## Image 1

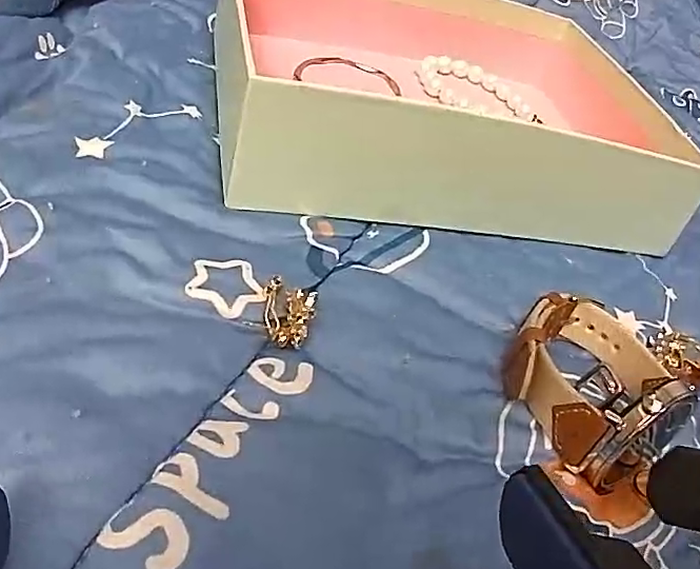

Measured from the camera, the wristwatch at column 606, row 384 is 20.1 centimetres away.
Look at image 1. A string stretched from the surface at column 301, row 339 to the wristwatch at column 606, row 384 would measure 10.4 centimetres.
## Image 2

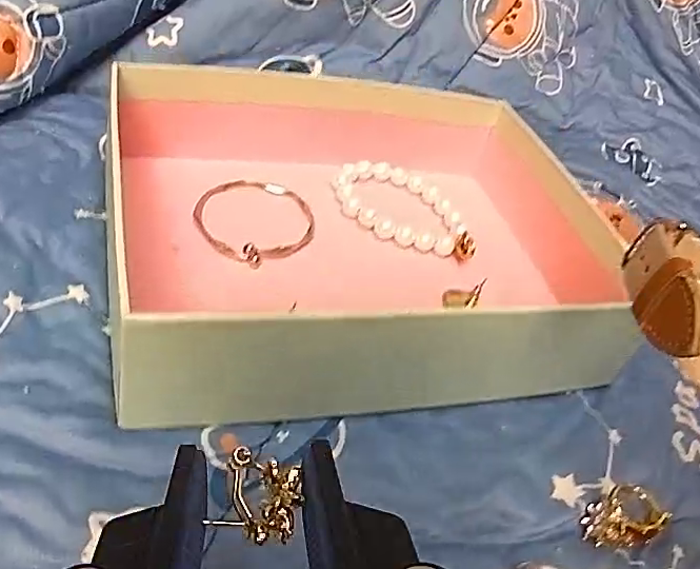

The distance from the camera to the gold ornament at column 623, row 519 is 20.9 centimetres.
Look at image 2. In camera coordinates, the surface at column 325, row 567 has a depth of 8.9 centimetres.
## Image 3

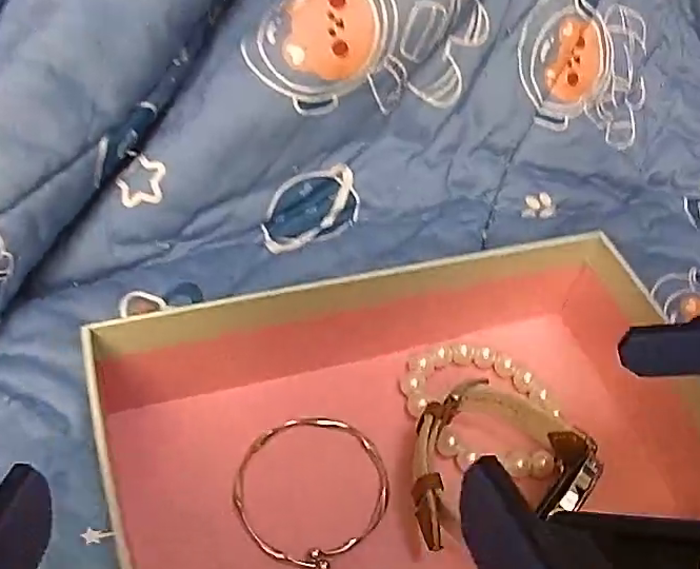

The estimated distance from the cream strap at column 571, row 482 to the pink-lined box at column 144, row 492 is 13.5 centimetres.
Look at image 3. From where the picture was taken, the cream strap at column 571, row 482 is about 18.2 centimetres away.
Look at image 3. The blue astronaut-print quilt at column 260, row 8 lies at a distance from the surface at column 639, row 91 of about 22.7 centimetres.
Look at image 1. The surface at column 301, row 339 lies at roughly 17.6 centimetres from the camera.
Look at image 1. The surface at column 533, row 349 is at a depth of 17.9 centimetres.
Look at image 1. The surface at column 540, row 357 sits 17.7 centimetres from the camera.
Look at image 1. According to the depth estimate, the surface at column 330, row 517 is 13.7 centimetres from the camera.
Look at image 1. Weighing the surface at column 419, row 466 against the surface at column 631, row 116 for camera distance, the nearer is the surface at column 419, row 466.
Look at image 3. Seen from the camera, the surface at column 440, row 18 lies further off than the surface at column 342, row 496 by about 6.4 centimetres.
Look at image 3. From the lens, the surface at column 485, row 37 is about 29.3 centimetres away.
